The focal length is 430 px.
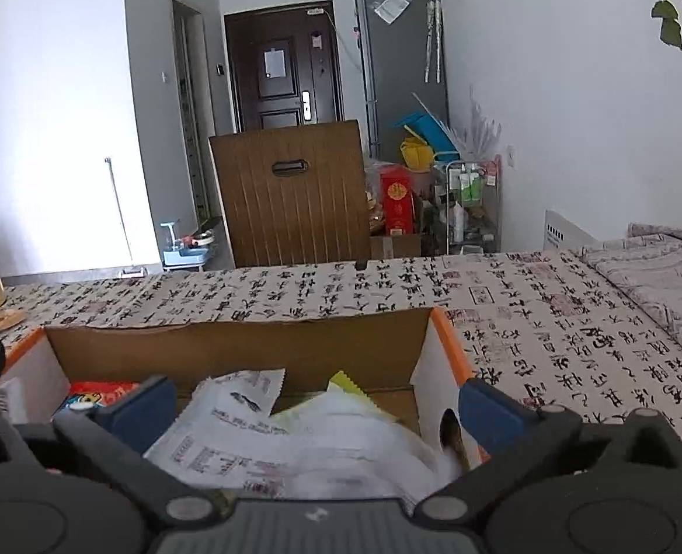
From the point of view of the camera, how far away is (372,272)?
559 millimetres

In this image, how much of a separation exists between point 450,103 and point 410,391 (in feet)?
9.013

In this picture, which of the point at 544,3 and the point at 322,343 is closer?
the point at 322,343

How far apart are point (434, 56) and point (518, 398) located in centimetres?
285.4

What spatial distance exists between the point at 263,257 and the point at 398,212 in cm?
85.6

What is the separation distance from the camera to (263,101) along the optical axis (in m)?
4.372

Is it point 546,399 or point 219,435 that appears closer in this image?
point 219,435

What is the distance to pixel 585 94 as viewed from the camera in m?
1.005

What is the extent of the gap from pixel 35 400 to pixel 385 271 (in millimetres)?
428

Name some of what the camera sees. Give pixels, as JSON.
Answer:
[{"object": "white snack bag", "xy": [318, 446]}]

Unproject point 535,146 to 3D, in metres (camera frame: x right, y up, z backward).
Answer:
(0.715, 0.475, -1.428)

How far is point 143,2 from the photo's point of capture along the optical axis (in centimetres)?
233.5

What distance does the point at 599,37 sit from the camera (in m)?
0.847

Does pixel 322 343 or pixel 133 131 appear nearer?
pixel 322 343

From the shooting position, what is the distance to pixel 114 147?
95.82 inches

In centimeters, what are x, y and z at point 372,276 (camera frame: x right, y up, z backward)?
(4.0, 0.1, -54.8)

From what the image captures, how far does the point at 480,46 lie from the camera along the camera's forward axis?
6.076 ft

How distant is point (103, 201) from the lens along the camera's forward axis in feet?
8.416
